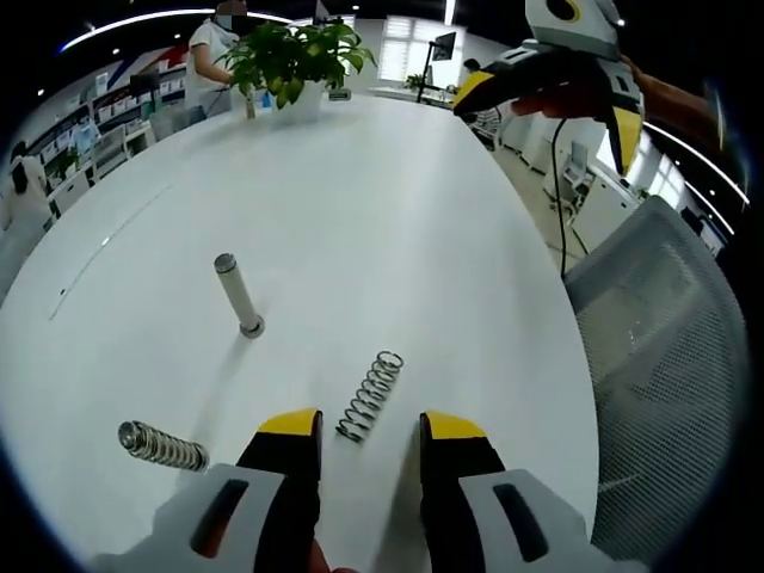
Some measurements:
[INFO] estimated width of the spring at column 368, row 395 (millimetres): 16
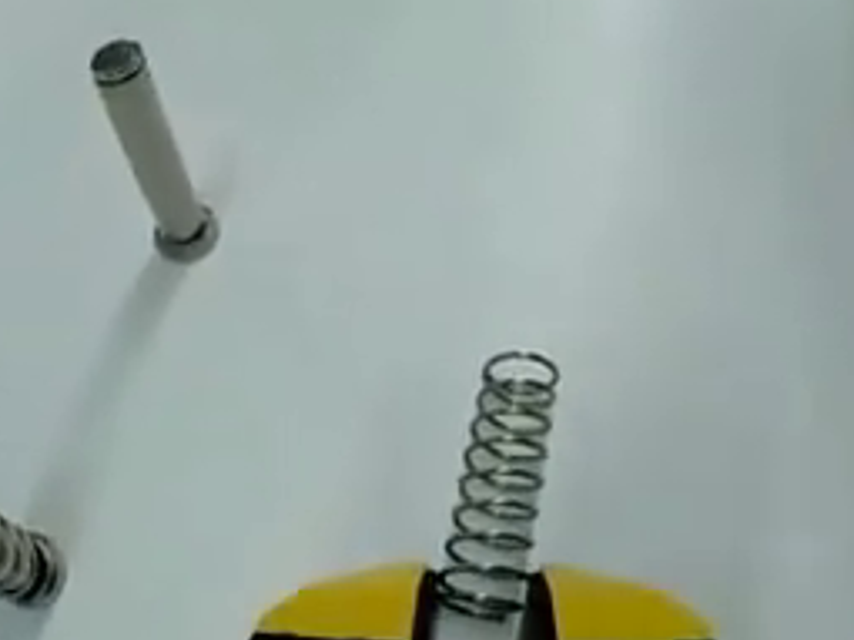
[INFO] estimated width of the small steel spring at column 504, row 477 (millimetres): 15
